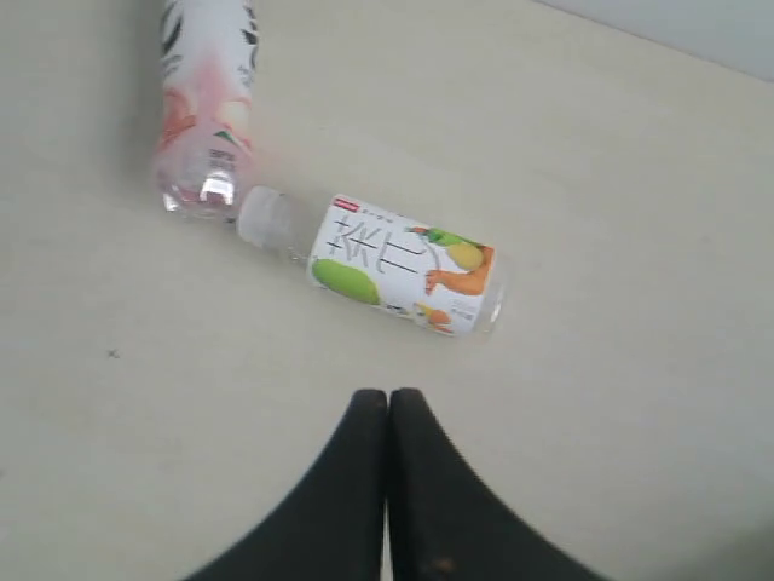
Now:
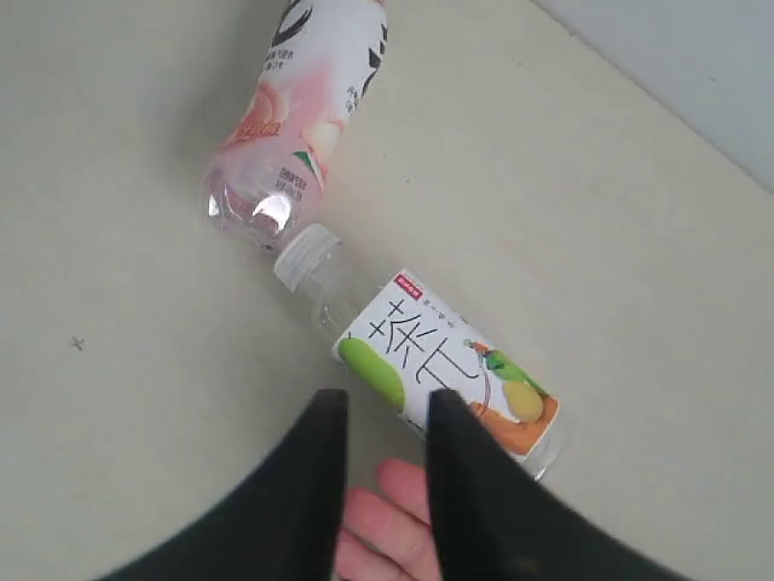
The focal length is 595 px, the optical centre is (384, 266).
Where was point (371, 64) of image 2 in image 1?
[250, 42]
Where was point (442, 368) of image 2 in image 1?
[395, 255]
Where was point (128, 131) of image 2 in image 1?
[75, 173]
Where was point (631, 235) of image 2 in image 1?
[516, 100]
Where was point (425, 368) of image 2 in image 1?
[382, 260]
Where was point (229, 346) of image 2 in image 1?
[228, 311]
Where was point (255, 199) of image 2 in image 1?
[200, 182]
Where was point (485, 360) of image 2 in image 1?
[426, 237]
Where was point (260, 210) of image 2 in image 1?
[207, 190]
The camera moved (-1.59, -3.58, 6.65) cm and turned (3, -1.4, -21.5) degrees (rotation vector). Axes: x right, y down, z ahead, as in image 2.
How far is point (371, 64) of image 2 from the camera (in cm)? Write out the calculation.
Match in image 1: (250, 42)
Lens distortion: small
Without the rotation = (250, 42) rotated by (-3, 1.4, 21.5) degrees = (351, 47)
Disparity in x = 351 - 371 = -20 px
Pixels from centre = 351 - 384 = -33 px
Depth = (focal length · move right - pixels from centre · move ahead) / disparity = (595 · (-1.59) - (-33) · 6.65) / (-20) = (-946.05 - (-219.45)) / (-20) = -726.6 / (-20) = 36.3 cm
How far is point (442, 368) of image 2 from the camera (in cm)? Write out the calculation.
Match in image 1: (395, 255)
Lens distortion: small
Without the rotation = (395, 255) rotated by (-3, 1.4, 21.5) degrees = (407, 293)
Disparity in y = 293 - 368 = -75 px
Pixels from centre = 293 - 266 = 27 px
Depth = (focal length · move down - pixels from centre · move ahead) / disparity = (595 · (-3.58) - 27 · 6.65) / (-75) = (-2130.1 - 179.55) / (-75) = -2309.65 / (-75) = 30.8 cm
